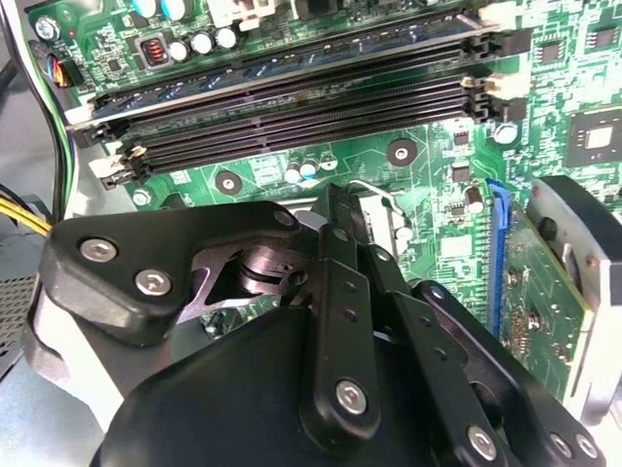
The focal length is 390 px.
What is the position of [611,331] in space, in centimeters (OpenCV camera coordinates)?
(8.3, 2.7, 10.4)

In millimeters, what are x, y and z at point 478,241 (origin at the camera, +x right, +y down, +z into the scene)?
(78, 5, 178)

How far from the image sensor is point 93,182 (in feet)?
0.627

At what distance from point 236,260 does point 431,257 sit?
10.9cm

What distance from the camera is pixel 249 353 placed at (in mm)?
73

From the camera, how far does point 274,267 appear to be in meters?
0.115

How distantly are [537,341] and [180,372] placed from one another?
128 millimetres

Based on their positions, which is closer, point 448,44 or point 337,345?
point 337,345

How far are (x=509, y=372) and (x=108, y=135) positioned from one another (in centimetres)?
15.5

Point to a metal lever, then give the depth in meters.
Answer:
(374, 190), 0.166 meters

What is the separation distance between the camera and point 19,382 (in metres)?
0.128

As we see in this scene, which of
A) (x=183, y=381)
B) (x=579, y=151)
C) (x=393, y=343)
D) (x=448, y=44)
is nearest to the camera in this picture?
(x=183, y=381)

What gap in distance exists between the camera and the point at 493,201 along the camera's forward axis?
16.3 centimetres

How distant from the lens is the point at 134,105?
129 mm

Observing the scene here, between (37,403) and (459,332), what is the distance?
0.143 meters

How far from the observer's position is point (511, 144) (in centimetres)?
14.9

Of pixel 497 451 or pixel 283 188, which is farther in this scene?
pixel 283 188

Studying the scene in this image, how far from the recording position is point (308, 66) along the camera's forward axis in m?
0.111
